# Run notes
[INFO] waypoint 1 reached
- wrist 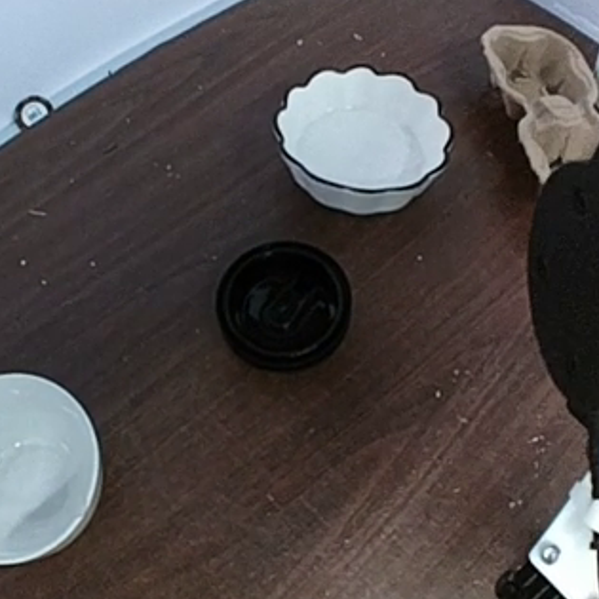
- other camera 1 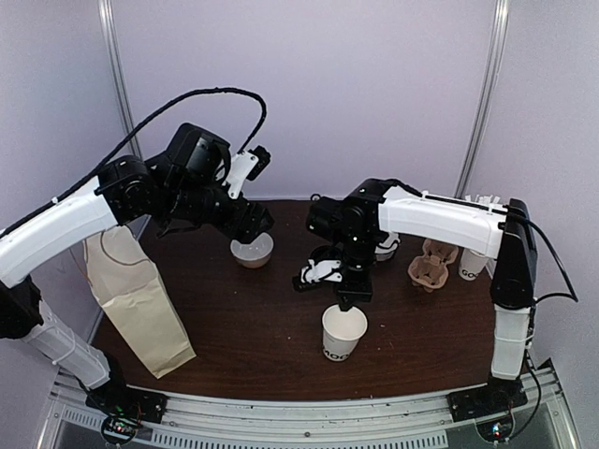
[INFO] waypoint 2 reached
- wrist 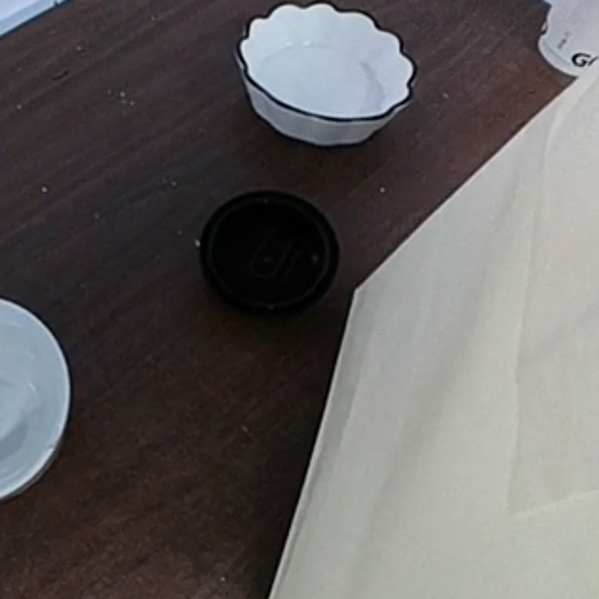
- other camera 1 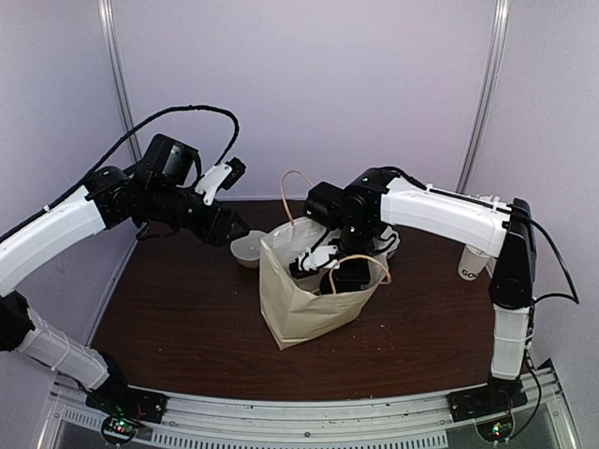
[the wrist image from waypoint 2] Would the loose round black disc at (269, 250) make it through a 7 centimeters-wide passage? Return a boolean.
false
